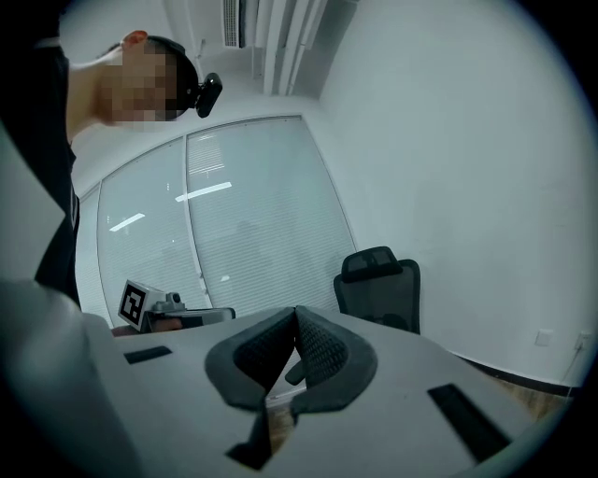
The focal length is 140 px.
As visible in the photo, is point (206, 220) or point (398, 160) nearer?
point (398, 160)

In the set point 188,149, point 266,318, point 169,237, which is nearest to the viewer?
point 266,318

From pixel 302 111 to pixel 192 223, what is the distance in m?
1.475

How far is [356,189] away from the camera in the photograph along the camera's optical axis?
1106 millimetres

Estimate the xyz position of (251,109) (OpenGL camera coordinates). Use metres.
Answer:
(-0.436, 1.236, -1.067)

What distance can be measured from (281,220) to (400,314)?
36.21 inches

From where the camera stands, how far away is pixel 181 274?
76.3 cm

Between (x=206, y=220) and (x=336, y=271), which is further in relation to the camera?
(x=336, y=271)

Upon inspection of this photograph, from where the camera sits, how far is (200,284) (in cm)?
78.0

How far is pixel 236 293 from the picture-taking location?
830mm

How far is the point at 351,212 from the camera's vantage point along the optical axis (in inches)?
41.64

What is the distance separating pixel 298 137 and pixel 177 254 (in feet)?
4.464

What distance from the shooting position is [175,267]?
76.0 centimetres

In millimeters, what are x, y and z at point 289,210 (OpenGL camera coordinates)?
(-52, 180, -993)

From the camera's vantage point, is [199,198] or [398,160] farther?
[199,198]

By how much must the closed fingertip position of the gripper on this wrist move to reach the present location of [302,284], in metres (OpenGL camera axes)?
(0.047, -0.280, -0.822)

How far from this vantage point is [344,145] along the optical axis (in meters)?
1.129

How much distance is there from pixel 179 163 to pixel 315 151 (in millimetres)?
1156

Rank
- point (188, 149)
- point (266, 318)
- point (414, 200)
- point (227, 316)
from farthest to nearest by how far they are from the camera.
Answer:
1. point (188, 149)
2. point (414, 200)
3. point (227, 316)
4. point (266, 318)

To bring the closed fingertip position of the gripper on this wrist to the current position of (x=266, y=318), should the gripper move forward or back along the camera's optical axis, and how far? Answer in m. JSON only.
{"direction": "back", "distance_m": 0.022}

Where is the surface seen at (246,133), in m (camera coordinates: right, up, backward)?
(-0.437, 0.889, -1.031)

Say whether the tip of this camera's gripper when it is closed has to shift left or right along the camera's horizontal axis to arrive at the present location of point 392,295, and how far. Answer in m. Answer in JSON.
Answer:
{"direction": "right", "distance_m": 0.542}

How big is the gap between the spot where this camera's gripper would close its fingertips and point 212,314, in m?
0.160

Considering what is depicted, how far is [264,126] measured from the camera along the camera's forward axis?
3.550 feet

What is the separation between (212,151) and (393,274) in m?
1.546

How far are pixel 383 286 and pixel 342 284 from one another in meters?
0.266

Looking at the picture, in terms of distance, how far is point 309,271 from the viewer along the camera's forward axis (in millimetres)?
953
